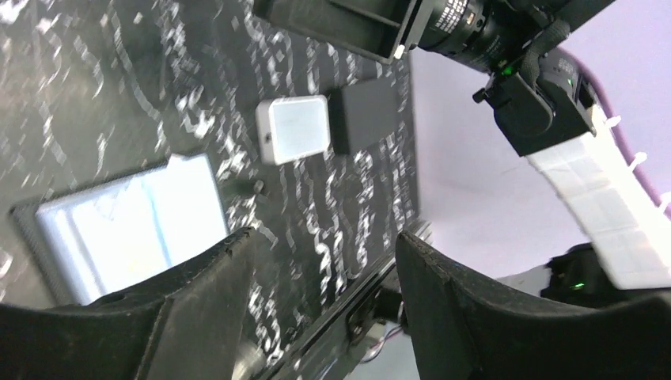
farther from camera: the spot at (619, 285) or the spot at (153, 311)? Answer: the spot at (619, 285)
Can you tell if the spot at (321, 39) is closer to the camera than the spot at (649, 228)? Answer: yes
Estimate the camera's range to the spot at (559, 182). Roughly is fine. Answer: around 31 centimetres
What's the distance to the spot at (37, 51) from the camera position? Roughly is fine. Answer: around 23 centimetres
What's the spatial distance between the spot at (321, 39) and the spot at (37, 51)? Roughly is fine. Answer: around 19 centimetres
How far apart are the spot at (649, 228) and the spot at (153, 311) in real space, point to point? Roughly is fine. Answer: around 39 centimetres
